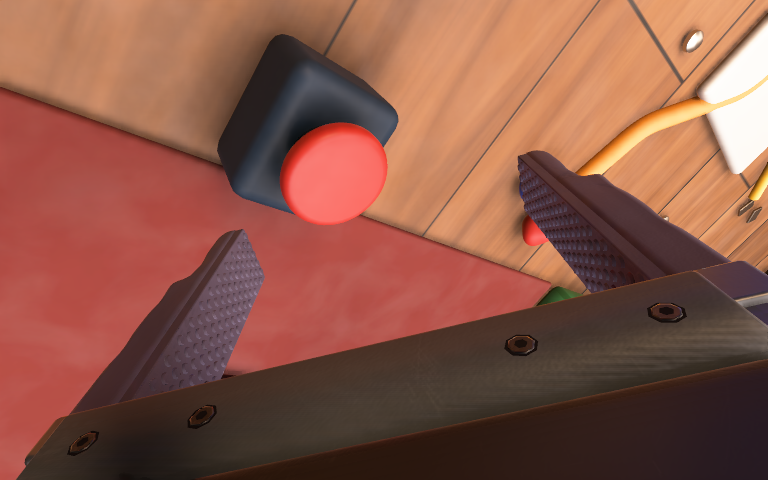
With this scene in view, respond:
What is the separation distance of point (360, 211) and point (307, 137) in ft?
0.147

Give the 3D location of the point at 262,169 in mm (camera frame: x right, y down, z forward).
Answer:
(-53, -31, 200)

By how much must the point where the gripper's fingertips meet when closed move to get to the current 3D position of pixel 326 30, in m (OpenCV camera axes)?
(-0.028, -0.094, 0.038)

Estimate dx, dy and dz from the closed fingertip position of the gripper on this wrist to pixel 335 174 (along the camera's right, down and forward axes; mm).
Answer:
(-20, -19, 6)

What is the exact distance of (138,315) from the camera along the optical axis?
0.271 m

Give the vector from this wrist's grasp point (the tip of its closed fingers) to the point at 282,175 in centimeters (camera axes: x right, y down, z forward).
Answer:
(-4.1, -1.8, 0.0)

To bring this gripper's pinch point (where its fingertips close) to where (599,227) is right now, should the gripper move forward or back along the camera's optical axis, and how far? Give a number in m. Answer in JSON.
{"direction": "back", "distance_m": 0.073}

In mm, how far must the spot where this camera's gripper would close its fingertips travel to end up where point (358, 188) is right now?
24

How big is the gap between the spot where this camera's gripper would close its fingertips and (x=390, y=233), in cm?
13.6

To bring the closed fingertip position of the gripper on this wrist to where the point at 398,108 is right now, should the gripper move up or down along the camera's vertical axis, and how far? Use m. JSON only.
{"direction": "up", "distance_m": 0.069}

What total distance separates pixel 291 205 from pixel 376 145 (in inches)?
1.72

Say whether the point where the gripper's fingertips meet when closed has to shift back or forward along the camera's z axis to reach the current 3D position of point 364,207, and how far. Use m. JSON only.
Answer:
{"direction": "forward", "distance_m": 0.024}

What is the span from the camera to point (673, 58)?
0.349 metres

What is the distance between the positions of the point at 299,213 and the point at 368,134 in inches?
1.75

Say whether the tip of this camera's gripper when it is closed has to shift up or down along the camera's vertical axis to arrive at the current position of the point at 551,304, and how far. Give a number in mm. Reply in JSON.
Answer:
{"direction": "down", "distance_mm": 19}

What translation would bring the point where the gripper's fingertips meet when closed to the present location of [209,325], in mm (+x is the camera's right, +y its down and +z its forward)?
(-54, 34, -45)

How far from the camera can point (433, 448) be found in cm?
5.5

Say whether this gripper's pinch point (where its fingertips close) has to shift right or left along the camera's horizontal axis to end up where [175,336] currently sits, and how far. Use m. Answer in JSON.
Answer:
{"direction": "left", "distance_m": 0.056}

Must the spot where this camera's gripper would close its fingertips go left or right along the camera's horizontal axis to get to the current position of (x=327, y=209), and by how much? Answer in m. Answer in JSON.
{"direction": "left", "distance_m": 0.025}

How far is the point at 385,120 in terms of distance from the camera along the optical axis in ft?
0.698
